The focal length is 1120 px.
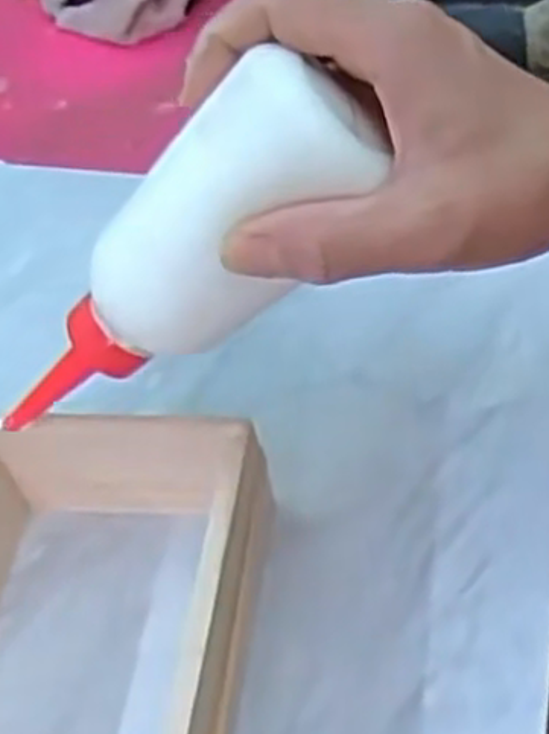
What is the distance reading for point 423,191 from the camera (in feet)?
1.040

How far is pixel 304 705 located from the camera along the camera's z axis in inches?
15.32

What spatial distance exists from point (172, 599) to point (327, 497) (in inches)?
2.57

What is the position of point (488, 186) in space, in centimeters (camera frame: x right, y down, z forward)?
(6.2, -5.2, 31.6)

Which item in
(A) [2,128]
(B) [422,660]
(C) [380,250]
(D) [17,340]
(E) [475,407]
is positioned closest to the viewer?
(C) [380,250]

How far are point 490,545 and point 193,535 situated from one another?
10.8cm

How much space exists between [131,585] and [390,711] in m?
0.103

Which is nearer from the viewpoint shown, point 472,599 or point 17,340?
point 472,599

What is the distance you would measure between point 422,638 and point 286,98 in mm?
190

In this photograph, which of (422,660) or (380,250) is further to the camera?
(422,660)

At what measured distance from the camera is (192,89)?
1.130ft

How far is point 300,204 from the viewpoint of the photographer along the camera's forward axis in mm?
321

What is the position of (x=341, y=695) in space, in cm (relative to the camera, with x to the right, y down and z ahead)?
(2.3, 10.6, 38.8)

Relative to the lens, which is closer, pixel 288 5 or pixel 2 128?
pixel 288 5

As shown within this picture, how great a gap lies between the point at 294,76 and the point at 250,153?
0.026 metres

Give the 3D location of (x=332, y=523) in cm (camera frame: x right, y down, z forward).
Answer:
(2.1, 5.6, 42.0)

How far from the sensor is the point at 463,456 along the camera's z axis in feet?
1.412

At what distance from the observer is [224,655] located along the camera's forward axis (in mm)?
348

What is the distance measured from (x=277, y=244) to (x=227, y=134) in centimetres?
3.7

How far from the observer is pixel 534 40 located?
512 mm

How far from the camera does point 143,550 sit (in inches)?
16.95

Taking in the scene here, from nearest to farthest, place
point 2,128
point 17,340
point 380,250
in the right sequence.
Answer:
point 380,250
point 17,340
point 2,128

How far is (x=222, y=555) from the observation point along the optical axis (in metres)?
0.359
